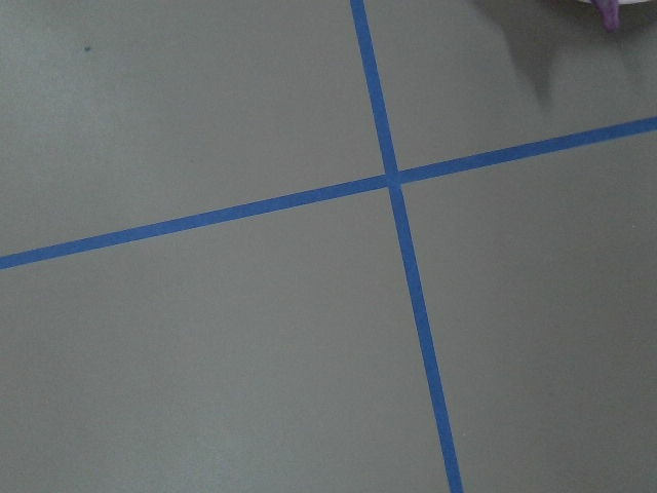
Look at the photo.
depth reading for pixel [66, 414] = 15.5 inches
range to pixel [459, 31] = 14.2 inches
depth reading for pixel [580, 411] = 14.2 inches
depth of pixel [217, 465] = 15.2 inches
d(pixel [66, 414], pixel [580, 411]) = 16.1 inches
